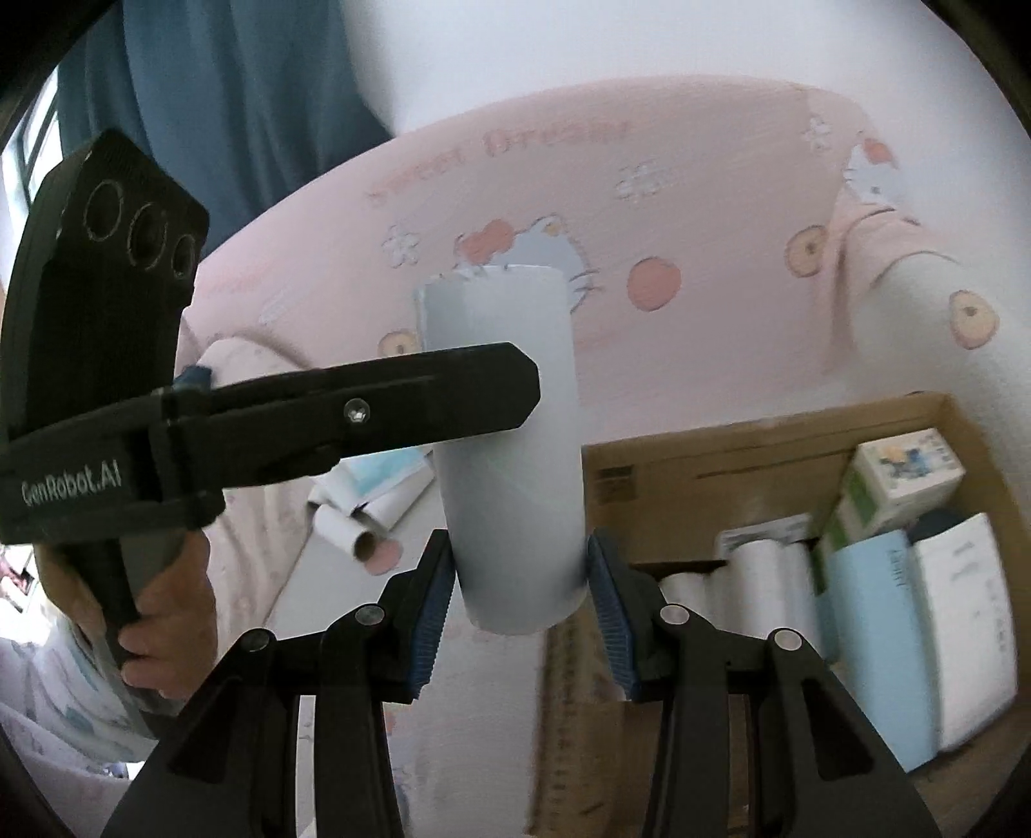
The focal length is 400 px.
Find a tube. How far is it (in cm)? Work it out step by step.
Position in the image: (510, 465)
Edges: (434, 454), (581, 443)
Size in pixels = √((581 - 434)² + (454 - 443)²) = 147 px
Actual size ≈ 3.8 cm
Depth = focal length · actual size / size in pixels = 400 · 3.8 / 147 = 10.3 cm
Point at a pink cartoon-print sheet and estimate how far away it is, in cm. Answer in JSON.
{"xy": [645, 194], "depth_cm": 39.8}
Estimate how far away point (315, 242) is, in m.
0.483
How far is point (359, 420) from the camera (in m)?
0.069
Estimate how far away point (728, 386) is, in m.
0.453
